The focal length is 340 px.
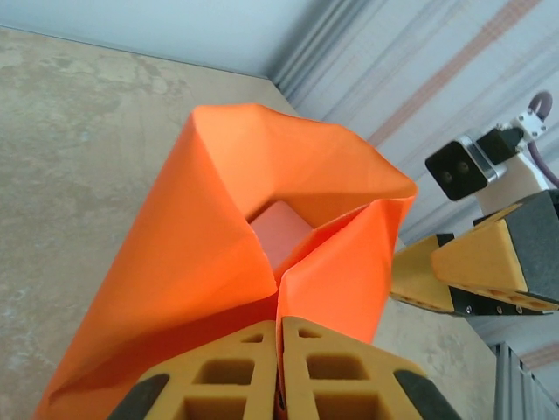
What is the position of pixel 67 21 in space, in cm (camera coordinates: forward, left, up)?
(46.4, 28.7, 25.6)

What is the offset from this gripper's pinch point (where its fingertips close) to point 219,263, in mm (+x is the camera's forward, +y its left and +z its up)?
(7, 17, 18)

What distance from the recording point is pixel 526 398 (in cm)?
57.4

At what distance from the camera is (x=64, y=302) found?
9.20 inches

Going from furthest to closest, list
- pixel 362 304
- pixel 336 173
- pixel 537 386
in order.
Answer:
pixel 537 386, pixel 336 173, pixel 362 304

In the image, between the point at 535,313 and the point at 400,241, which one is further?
the point at 400,241

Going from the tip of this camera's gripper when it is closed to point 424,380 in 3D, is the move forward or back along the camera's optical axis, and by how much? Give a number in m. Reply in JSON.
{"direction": "back", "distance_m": 0.034}

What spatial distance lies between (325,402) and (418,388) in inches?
0.64

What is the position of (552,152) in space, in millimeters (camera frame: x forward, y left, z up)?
(571, -469, 93)

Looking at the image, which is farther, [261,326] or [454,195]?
[454,195]

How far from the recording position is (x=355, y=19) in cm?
70.9

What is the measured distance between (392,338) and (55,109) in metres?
0.470

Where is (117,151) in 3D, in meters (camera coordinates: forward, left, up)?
(0.348, 0.163, 0.057)

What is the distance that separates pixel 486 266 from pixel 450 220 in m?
0.571

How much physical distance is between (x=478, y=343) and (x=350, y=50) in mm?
622

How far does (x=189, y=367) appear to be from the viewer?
2.61 inches

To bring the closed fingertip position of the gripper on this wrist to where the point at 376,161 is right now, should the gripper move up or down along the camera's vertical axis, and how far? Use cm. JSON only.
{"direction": "up", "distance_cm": 5.8}

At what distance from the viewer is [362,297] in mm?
152

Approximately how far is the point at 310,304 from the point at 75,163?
0.284m

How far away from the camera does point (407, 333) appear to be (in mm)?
473

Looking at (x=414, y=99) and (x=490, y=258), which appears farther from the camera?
(x=414, y=99)

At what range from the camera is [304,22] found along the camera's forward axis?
2.503 ft

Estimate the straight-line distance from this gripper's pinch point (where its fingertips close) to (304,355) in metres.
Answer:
0.025

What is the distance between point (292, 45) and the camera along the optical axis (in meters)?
0.792

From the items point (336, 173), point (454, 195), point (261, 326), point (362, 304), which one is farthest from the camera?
point (454, 195)

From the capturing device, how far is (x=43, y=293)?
0.752 ft

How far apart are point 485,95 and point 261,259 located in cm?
67.2
